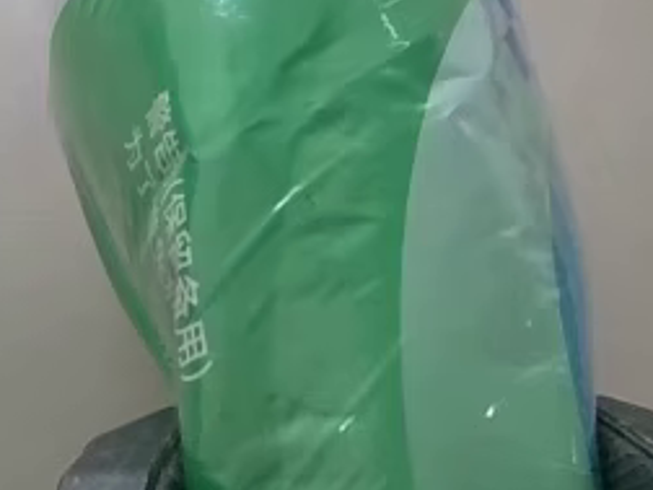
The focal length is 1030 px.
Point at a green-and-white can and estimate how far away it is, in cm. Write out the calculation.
Position in the image: (299, 112)
Opposite edges: (184, 446), (586, 385)
Span in pixels = sqrt((586 - 184)**2 + (446 - 385)**2) = 407 px
Real span ~ 3.2 cm
Depth = focal length * real span / span in pixels = 1030 * 3.2 / 407 = 8.1 cm
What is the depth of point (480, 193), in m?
0.08
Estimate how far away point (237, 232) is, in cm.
8.3
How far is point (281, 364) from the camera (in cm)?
7.8
